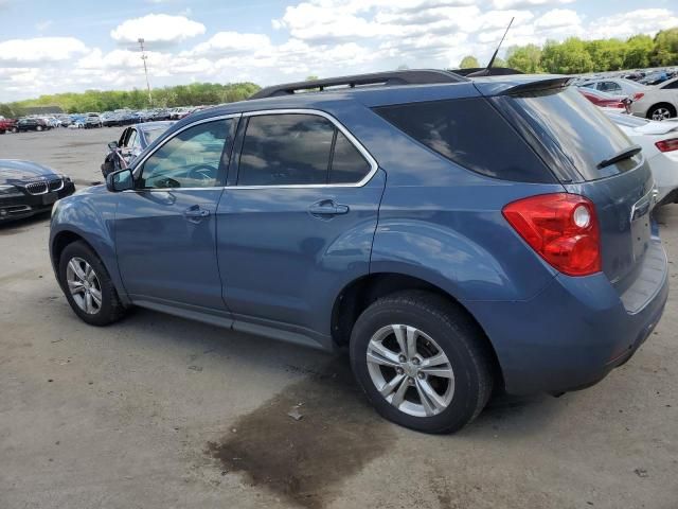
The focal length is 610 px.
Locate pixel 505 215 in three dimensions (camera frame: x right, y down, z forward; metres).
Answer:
(0.75, -0.17, 2.72)

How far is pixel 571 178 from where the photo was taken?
2.74 metres

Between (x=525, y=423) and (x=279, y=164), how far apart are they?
199cm

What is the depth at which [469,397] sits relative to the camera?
9.76 ft

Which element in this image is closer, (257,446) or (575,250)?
(575,250)

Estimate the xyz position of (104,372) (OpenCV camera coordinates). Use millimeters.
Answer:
(-1623, 817, 4211)

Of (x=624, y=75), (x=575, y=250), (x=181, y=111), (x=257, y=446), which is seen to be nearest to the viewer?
(x=575, y=250)

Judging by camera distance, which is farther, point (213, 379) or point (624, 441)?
point (213, 379)

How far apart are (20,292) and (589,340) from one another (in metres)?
5.59

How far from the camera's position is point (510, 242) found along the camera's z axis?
8.91 ft

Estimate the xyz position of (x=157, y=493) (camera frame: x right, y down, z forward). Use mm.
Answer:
(-852, 1120, 2855)

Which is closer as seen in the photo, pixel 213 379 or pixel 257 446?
pixel 257 446

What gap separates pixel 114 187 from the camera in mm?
4461

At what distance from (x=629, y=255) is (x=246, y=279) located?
2.13m

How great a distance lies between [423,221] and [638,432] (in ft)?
5.13

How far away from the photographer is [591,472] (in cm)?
282

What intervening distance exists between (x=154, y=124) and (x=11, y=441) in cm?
871

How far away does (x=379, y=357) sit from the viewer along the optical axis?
3.25 m

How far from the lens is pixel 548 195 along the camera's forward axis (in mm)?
2680

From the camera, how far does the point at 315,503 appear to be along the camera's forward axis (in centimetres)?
274

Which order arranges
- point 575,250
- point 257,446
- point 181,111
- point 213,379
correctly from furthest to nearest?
point 181,111 → point 213,379 → point 257,446 → point 575,250

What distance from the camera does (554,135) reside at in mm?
2861

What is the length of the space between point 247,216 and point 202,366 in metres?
1.25
